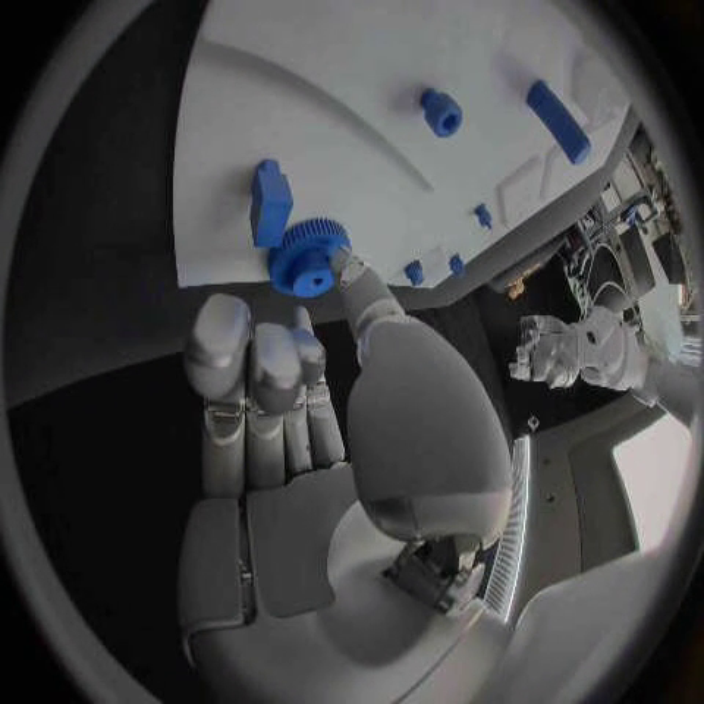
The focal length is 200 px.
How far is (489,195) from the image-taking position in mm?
138

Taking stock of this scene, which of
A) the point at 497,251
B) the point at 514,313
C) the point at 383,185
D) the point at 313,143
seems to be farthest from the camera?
the point at 514,313

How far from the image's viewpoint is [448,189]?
121mm

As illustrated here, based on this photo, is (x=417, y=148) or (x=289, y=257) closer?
(x=417, y=148)

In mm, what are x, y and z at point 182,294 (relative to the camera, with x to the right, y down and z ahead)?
(-130, -36, 124)

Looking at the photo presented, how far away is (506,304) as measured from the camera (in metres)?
2.170

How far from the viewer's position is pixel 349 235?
0.462 feet

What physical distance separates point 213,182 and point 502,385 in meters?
3.153

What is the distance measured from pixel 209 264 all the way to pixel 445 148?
0.155 m

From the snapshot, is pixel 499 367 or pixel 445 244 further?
pixel 499 367

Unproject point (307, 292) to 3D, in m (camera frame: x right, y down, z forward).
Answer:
(-0.029, -0.034, 0.143)

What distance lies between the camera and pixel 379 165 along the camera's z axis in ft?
0.293

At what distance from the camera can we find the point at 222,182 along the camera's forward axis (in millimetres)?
67

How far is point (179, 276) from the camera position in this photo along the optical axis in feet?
0.317

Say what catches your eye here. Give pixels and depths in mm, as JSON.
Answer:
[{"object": "blue gear", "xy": [307, 260], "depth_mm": 120}]

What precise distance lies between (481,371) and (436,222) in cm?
200.7

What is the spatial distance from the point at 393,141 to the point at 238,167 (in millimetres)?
75

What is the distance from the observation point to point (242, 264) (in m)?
0.121
